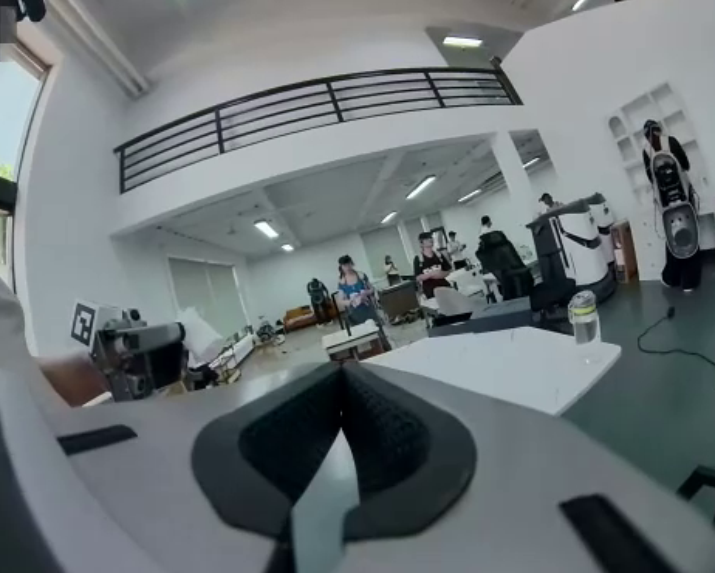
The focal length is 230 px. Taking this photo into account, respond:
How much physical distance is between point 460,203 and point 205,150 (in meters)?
5.829

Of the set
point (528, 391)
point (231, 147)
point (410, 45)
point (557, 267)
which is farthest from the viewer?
point (410, 45)

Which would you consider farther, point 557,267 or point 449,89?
point 449,89

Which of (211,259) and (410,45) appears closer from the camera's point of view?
(410,45)

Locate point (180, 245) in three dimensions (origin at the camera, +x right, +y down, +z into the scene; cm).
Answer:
(-323.3, -65.3, 356.6)

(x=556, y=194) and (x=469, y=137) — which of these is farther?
(x=556, y=194)

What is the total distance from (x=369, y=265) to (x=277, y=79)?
4.547 metres

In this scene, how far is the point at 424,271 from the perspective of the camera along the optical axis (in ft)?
9.802

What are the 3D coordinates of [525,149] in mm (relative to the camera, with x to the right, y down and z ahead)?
(3842, -2897, 4074)

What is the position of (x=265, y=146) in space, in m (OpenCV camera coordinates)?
(-1.010, -1.515, 2.150)

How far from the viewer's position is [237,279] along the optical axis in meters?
5.826

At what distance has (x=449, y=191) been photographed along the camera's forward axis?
547.0 cm

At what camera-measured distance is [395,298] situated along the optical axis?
5.257 meters

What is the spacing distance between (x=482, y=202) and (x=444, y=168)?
2.127m

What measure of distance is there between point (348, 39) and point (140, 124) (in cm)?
346.6

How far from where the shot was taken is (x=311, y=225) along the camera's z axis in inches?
207.79

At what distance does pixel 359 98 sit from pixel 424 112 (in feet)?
2.880

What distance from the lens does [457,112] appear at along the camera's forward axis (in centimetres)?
244.1

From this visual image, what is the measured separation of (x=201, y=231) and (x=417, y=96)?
4273 millimetres

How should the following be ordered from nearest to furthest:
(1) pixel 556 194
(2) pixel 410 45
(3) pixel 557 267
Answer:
1. (3) pixel 557 267
2. (2) pixel 410 45
3. (1) pixel 556 194

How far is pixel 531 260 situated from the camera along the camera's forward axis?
2.780 m

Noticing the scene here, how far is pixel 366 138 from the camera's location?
90.75 inches

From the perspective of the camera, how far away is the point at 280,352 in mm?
5361
